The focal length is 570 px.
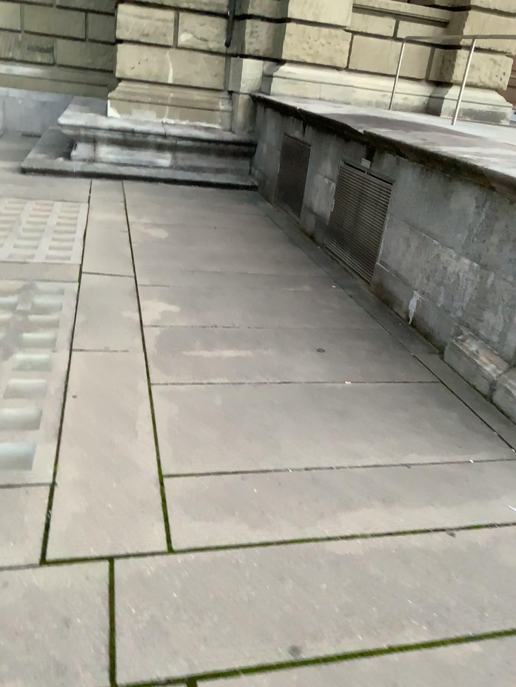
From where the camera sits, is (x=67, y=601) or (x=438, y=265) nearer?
(x=67, y=601)

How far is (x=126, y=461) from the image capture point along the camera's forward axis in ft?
7.55

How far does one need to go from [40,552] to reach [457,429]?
6.54ft

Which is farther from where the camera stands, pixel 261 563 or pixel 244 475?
pixel 244 475

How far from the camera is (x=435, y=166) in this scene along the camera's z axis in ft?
12.3

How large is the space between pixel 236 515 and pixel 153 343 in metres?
1.47

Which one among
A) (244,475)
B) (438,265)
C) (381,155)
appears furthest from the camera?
(381,155)

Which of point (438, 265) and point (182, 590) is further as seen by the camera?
point (438, 265)

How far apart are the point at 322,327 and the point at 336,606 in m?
2.31

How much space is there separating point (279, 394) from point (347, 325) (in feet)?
4.01

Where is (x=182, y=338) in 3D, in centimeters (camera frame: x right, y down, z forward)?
(-45, 1, 344)

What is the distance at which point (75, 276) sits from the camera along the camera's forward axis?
165 inches

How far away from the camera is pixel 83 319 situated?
11.5 ft

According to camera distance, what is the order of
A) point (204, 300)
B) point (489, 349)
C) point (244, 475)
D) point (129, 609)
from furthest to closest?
point (204, 300) → point (489, 349) → point (244, 475) → point (129, 609)

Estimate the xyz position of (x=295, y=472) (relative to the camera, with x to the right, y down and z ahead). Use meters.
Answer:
(0.16, 0.57, 2.38)

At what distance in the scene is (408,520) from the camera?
2.18m

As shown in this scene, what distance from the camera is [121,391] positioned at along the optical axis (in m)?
2.78

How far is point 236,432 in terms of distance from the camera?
2598 mm

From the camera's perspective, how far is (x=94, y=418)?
2.55 metres

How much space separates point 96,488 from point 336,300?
2.76m

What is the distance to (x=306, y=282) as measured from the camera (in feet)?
15.8

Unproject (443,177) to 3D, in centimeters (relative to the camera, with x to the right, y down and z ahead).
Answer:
(123, -105, 375)

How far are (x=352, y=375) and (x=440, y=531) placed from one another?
4.01 feet
